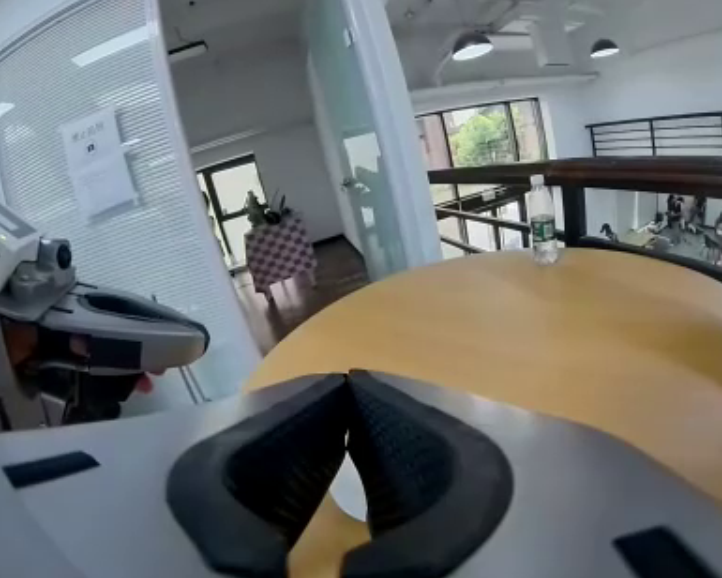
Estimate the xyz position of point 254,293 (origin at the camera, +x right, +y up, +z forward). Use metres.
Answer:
(-1.276, -0.082, 3.289)

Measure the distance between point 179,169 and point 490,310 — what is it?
4.171ft

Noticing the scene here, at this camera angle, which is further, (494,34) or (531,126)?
(531,126)

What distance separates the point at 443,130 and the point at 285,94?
2786 millimetres

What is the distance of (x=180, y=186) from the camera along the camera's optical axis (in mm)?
1042

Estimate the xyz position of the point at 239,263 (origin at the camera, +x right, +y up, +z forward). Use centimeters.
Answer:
(-186.2, 34.4, 410.5)

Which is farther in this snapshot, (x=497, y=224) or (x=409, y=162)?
(x=409, y=162)

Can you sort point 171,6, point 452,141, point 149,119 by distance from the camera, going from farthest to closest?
point 452,141 → point 171,6 → point 149,119

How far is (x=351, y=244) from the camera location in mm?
3968

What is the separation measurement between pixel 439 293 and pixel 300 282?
267.6 cm

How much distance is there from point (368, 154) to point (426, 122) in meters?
3.656

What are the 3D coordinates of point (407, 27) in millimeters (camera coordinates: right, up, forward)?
(740, 3804, 3033)

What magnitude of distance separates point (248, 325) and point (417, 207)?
1009mm

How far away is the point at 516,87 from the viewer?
409.0 centimetres

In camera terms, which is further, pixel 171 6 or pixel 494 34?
pixel 494 34

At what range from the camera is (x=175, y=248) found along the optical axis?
3.686 ft

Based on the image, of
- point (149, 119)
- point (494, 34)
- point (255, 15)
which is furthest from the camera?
point (494, 34)

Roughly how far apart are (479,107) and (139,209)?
563.4cm

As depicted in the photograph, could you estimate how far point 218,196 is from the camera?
12.173 feet

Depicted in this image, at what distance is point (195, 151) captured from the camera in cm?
324.9

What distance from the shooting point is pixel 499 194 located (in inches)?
195.86

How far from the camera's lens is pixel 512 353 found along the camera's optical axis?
44.2 cm

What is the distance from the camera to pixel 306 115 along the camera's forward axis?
3450mm
